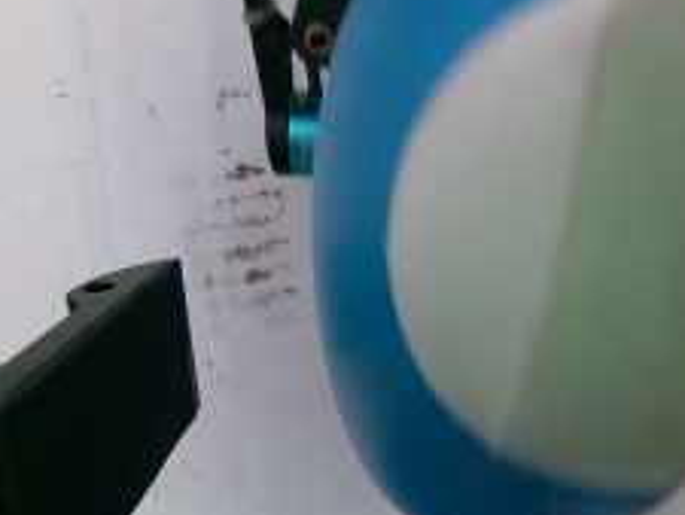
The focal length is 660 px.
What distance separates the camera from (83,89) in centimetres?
30.8

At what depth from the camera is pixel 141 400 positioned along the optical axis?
0.09 metres

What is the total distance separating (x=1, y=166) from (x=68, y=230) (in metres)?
0.04

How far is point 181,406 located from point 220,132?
21.6cm

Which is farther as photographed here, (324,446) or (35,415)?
(324,446)

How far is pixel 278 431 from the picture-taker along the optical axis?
1.000 ft

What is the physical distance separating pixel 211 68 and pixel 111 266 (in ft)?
0.32

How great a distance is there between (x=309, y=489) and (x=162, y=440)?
225mm

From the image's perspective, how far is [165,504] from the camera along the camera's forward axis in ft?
1.03

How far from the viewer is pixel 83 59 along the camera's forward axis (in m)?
0.31

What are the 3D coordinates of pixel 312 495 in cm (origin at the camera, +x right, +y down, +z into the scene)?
(-1.3, 10.8, 30.4)

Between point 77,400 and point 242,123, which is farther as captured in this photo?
point 242,123

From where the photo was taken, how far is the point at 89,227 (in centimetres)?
31.1

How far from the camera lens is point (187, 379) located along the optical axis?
0.10 meters

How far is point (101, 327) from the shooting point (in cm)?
8.1

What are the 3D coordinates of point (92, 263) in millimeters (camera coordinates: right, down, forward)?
(-108, 3, 312)

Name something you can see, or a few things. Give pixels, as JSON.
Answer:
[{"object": "cap", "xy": [653, 208]}]

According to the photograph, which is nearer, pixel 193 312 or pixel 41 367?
pixel 41 367
